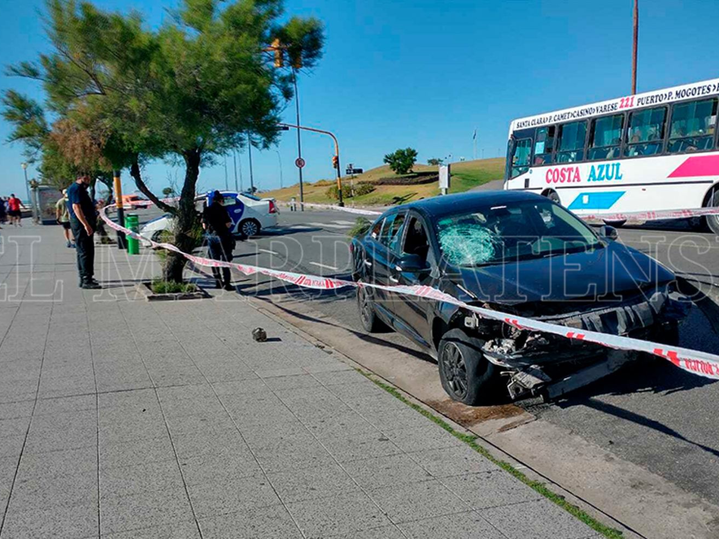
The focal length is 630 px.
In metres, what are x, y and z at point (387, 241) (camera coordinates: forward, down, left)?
(6.96, -0.31, -0.32)

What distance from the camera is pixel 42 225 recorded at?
33308 mm

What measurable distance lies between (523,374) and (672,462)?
1.09 m

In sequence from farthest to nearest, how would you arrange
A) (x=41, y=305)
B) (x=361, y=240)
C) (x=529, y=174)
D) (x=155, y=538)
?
(x=529, y=174), (x=41, y=305), (x=361, y=240), (x=155, y=538)

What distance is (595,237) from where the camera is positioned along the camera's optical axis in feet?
19.9

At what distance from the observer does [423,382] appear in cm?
579

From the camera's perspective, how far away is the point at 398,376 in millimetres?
6016

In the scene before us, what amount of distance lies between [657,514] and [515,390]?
148 cm

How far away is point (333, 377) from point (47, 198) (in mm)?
34080

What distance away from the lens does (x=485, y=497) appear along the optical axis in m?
3.53

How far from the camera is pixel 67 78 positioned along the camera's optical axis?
874cm

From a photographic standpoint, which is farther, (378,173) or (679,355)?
(378,173)

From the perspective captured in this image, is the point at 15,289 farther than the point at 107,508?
Yes

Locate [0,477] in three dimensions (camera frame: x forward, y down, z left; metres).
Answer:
(3.90, 1.30, 2.24)

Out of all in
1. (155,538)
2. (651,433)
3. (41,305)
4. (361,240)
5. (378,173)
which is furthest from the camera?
(378,173)

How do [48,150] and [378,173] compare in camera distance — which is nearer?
[48,150]

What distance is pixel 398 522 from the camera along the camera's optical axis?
10.8 ft

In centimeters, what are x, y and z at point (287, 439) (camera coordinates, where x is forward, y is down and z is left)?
(440, 120, 51)

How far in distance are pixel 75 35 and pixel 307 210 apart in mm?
36683

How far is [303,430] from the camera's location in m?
4.56

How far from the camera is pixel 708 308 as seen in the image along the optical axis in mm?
5194

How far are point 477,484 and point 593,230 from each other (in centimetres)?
348

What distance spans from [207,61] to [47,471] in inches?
229
